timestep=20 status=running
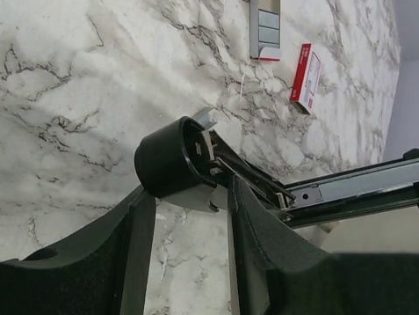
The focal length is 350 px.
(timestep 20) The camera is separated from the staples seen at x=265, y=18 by 29.3 cm.
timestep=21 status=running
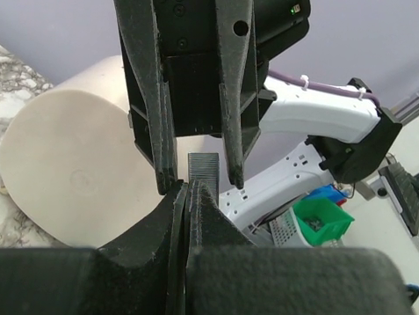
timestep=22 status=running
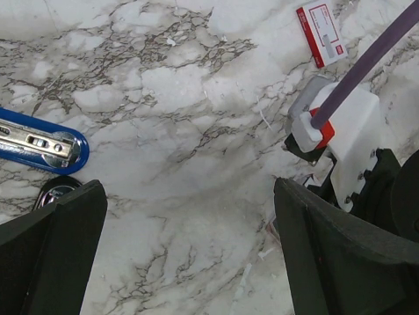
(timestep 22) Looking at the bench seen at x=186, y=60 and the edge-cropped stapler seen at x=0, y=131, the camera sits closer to the edge-cropped stapler.
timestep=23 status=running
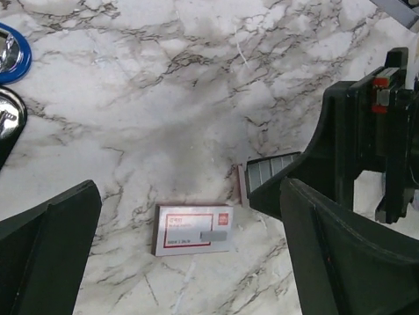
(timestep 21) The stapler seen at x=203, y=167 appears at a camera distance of 15.2 cm.
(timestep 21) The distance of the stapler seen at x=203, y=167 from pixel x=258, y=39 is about 16.3 cm.
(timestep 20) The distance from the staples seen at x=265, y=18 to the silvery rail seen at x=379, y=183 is 16.3 cm.
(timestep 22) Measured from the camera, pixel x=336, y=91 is 16.5 cm away.
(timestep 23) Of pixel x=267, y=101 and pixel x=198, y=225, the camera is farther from pixel x=267, y=101.
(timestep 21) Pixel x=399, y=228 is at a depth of 238.3 cm.
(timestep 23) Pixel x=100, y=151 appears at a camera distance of 25.0 cm.
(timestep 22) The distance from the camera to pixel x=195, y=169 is 31.7 cm.
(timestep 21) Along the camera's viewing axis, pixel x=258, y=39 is 27.4 cm out.
